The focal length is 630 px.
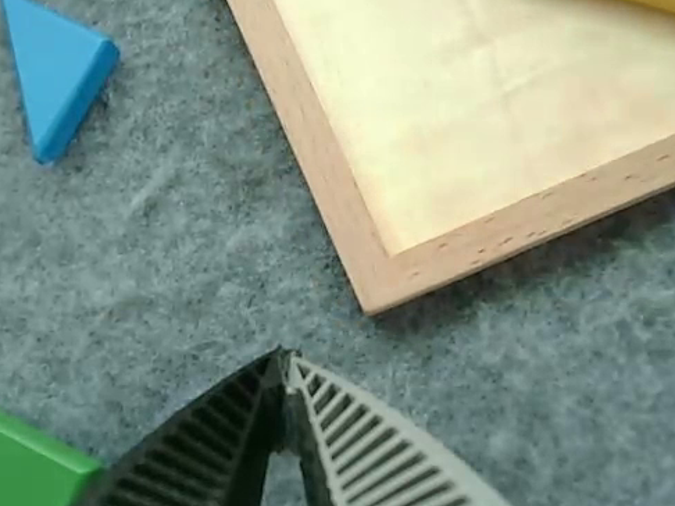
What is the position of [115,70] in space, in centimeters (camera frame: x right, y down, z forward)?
(-5.5, -4.5, 15.8)

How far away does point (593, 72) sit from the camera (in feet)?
0.460

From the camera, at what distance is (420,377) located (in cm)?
13.4

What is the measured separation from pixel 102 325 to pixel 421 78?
9.3 cm

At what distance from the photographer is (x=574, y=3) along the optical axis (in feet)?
0.472

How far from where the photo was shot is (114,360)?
14.3cm

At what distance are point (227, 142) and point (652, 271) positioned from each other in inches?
3.85

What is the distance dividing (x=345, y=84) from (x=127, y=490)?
0.325 ft

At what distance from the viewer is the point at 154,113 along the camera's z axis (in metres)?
0.154

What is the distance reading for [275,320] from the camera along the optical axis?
140 millimetres

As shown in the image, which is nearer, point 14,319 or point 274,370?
point 274,370

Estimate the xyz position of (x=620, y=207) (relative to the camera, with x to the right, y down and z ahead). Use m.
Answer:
(0.057, -0.009, 0.130)

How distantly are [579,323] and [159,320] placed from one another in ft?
0.303

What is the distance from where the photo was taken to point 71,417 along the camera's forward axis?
0.142m

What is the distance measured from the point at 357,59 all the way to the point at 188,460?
0.320 feet

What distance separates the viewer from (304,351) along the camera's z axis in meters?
0.138

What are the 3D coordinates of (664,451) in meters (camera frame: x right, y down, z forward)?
(0.065, 0.039, 0.125)

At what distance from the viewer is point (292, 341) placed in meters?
0.139

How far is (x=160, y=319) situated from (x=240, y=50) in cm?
6.7

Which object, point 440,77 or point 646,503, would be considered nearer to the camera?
point 646,503
